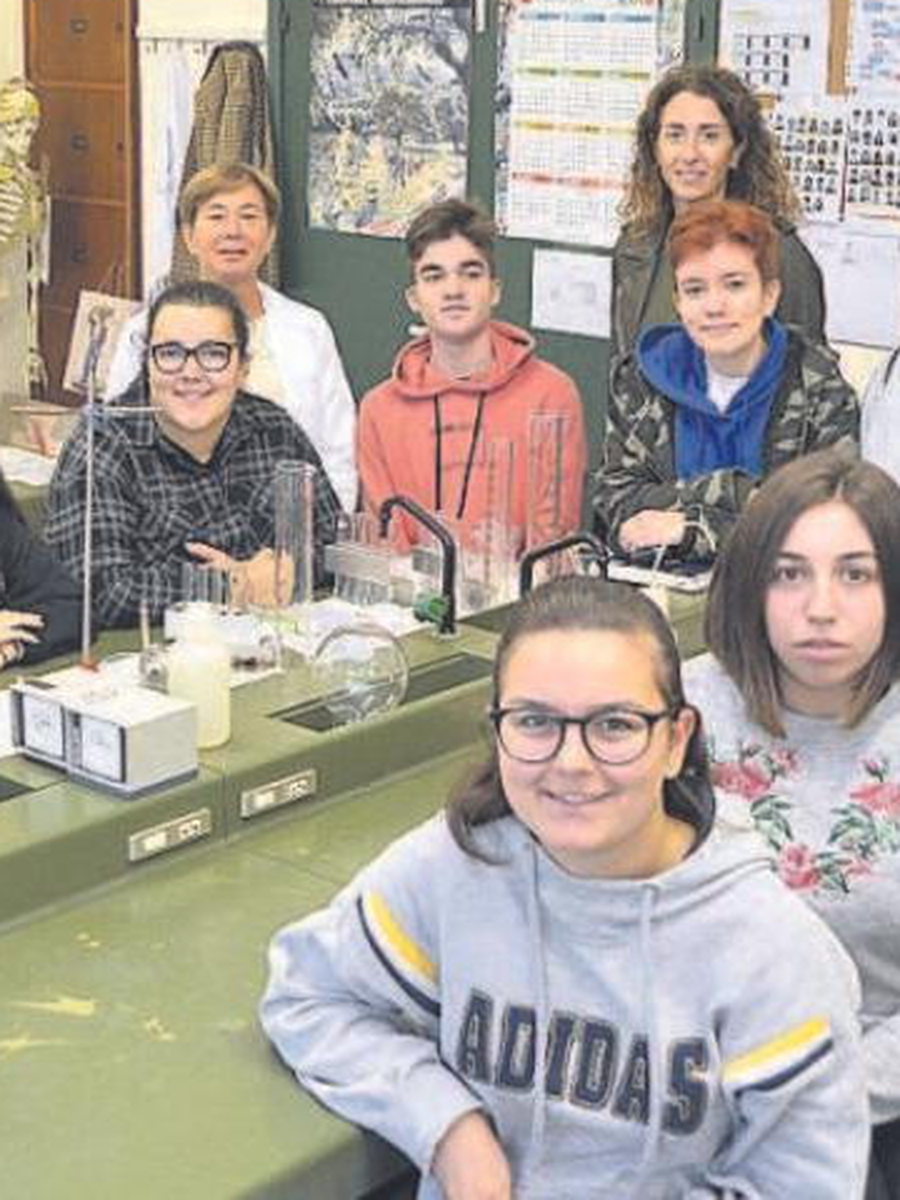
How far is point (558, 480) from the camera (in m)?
3.350
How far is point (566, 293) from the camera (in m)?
5.828
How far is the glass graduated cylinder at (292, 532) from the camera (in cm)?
309.8
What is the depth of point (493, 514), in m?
3.225
